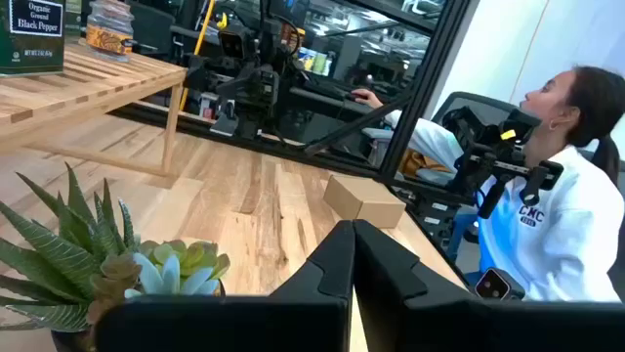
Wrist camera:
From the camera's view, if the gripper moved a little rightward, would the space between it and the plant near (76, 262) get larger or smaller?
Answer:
larger
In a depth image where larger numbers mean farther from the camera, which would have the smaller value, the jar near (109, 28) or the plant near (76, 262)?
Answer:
the plant
